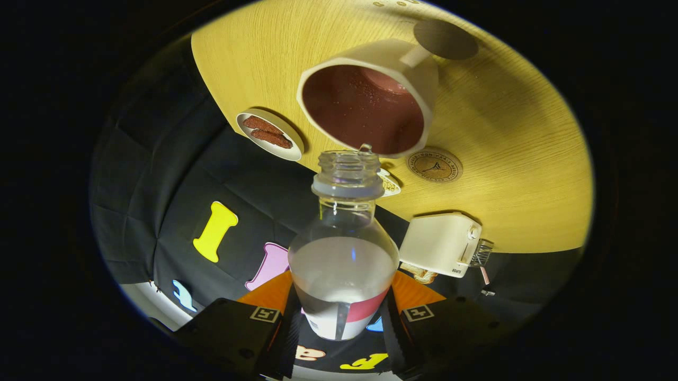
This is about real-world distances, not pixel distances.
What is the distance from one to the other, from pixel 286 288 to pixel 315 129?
31.3 centimetres

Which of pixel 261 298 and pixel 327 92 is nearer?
pixel 261 298

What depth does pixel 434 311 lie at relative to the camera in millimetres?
62

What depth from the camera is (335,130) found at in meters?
0.129

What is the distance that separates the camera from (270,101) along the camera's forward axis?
266 mm

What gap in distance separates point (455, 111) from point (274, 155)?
27.43 inches

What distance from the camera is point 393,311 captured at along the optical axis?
0.075 m

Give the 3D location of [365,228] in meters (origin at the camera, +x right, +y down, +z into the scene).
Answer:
(0.012, 0.019, 0.090)

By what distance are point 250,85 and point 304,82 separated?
27.3 centimetres

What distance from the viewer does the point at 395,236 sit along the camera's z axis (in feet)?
2.241

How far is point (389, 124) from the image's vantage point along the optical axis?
0.442 ft

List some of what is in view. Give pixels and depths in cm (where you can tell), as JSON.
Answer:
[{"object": "round cork coaster", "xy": [434, 165], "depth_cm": 25.4}, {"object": "light wooden table", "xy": [509, 148]}, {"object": "clear plastic bottle", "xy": [343, 264]}]

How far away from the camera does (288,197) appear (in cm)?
65.8

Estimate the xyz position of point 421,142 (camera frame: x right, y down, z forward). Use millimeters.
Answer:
(46, -38, 90)

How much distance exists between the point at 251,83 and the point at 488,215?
1.960 ft

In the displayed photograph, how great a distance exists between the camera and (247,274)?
1.924 ft

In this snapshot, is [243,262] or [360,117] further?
[243,262]

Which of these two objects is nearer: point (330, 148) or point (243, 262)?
point (330, 148)
